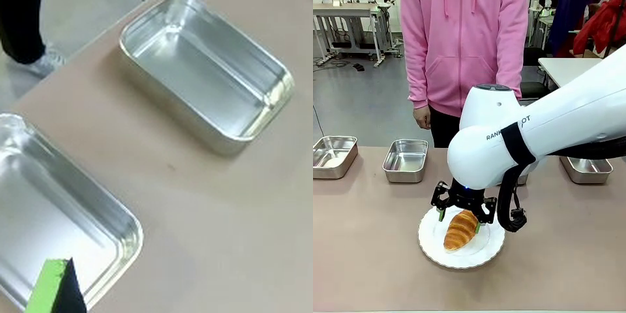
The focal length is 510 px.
- If you measured straight from the spot at pixel (280, 270) to the spot at pixel (129, 274) with a ruler, what would you get? In mm, please.
- About 160 mm
- If you measured straight from the spot at pixel (161, 235) to the spot at pixel (73, 27) with a ruler, what would you get? In mm, please.
- About 1345 mm
- If you measured straight from the spot at pixel (309, 217) to the spot at pixel (106, 225) with a ruler, what would you get? In mm, please.
- About 231 mm
- Pick the nearer of the spot at pixel (73, 27) and the spot at pixel (280, 270).
- The spot at pixel (280, 270)
